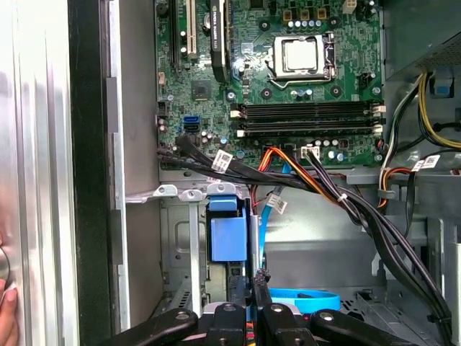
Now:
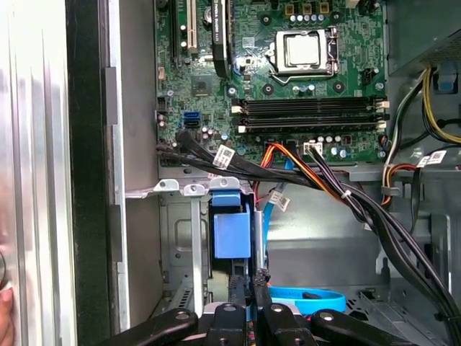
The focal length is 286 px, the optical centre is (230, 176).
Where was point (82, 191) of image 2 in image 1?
[84, 196]
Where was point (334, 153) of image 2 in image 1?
[331, 156]
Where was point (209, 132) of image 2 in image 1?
[209, 136]
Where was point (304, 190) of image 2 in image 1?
[301, 193]
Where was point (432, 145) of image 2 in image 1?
[428, 149]
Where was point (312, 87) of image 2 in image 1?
[309, 92]
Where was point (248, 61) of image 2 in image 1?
[246, 66]
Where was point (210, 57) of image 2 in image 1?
[209, 62]
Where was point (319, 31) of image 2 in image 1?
[317, 36]
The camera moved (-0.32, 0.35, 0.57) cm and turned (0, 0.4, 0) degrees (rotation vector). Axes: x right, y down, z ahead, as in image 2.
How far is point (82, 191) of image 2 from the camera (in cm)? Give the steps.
Same point in image 1: (84, 196)
Lens distortion: small
Without the rotation = (84, 196) rotated by (0, -0.4, 0) degrees = (81, 196)
Disparity in y = 196 - 191 = 5 px, too small to triangulate
Estimated depth: about 15.2 cm
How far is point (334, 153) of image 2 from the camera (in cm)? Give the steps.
Same point in image 1: (331, 156)
Lens distortion: small
Without the rotation = (331, 156) rotated by (0, -0.4, 0) degrees = (329, 156)
Disparity in x = 329 - 334 = -5 px, too small to triangulate
Estimated depth: about 29.7 cm
